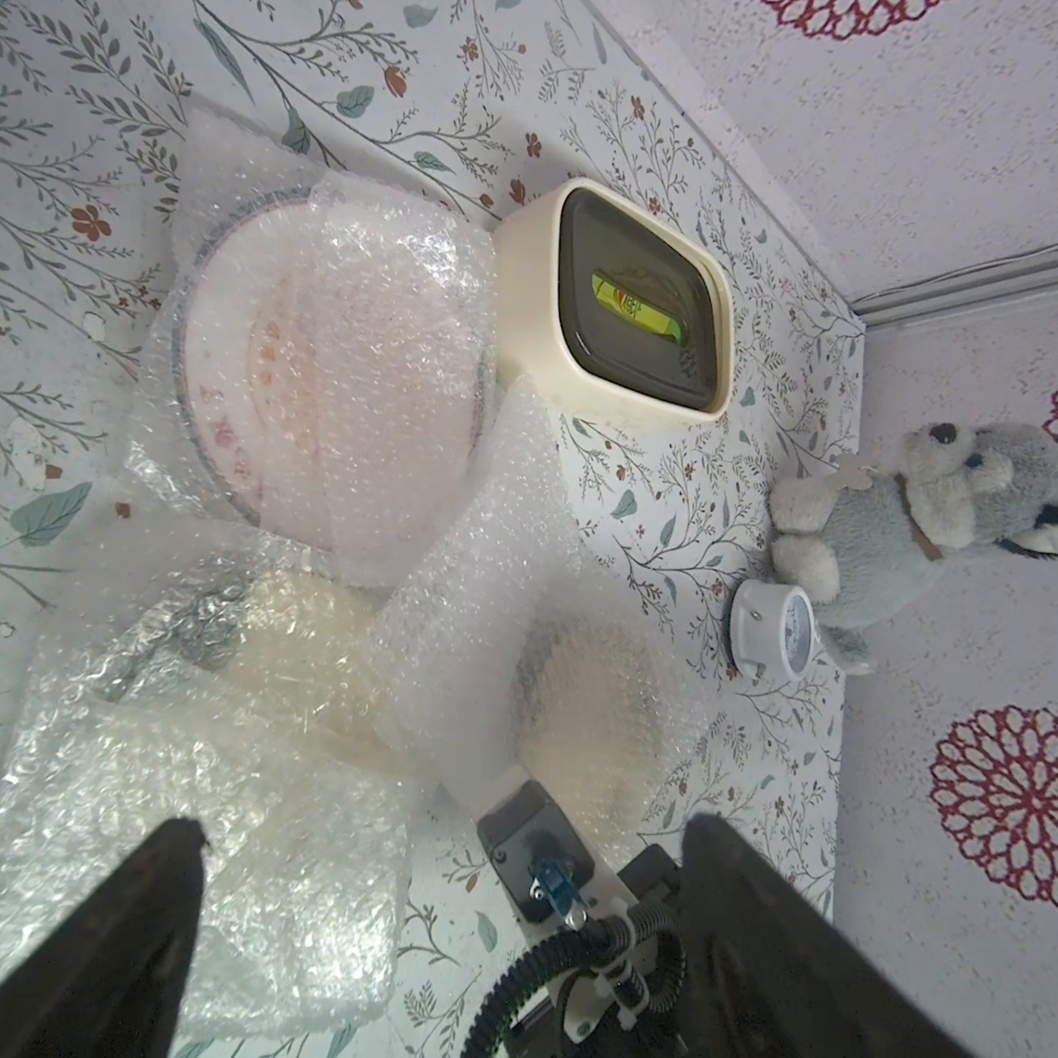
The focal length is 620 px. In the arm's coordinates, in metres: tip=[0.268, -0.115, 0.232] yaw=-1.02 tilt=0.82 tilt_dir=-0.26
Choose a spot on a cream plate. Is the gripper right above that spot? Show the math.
Cream plate: at (582, 706)
Where the gripper would land: (155, 655)
Error right in the image ~ 0.275 m
Error up in the image ~ -0.066 m
Image right, in the arm's axes = (cos(yaw), sin(yaw)) = (cos(-1.02), sin(-1.02)) = (0.523, -0.852)
Image up, in the arm's axes = (-sin(yaw), cos(yaw)) = (0.852, 0.523)
Move = error right * image right + error up * image up = 0.275 * (0.523, -0.852) + (-0.066) * (0.852, 0.523) = (0.088, -0.269) m
Goal = tip + move = (0.268, -0.115) + (0.088, -0.269) = (0.356, -0.384) m
Distance to move = sqrt(0.088**2 + (-0.269)**2) = 0.283 m
Lined up (within 0.02 m)? 0.283 >= 0.02, so no
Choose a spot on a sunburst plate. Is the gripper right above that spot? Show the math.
Sunburst plate: at (322, 377)
Where the gripper would land: (155, 655)
Error right in the image ~ 0.073 m
Error up in the image ~ 0.119 m
Image right, in the arm's axes = (cos(yaw), sin(yaw)) = (cos(-1.02), sin(-1.02)) = (0.523, -0.852)
Image up, in the arm's axes = (-sin(yaw), cos(yaw)) = (0.852, 0.523)
Move = error right * image right + error up * image up = 0.073 * (0.523, -0.852) + 0.119 * (0.852, 0.523) = (0.140, 0.000) m
Goal = tip + move = (0.268, -0.115) + (0.140, 0.000) = (0.408, -0.115) m
Distance to move = sqrt(0.140**2 + 0.000**2) = 0.140 m
Lined up (within 0.02 m)? 0.140 >= 0.02, so no
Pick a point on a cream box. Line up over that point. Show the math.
Cream box: at (633, 311)
Where the gripper would land: (155, 655)
Error right in the image ~ 0.281 m
Error up in the image ~ 0.185 m
Image right, in the arm's axes = (cos(yaw), sin(yaw)) = (cos(-1.02), sin(-1.02)) = (0.523, -0.852)
Image up, in the arm's axes = (-sin(yaw), cos(yaw)) = (0.852, 0.523)
Move = error right * image right + error up * image up = 0.281 * (0.523, -0.852) + 0.185 * (0.852, 0.523) = (0.305, -0.143) m
Goal = tip + move = (0.268, -0.115) + (0.305, -0.143) = (0.573, -0.258) m
Distance to move = sqrt(0.305**2 + (-0.143)**2) = 0.337 m
Lined up already (within 0.02 m)? 0.337 >= 0.02, so no
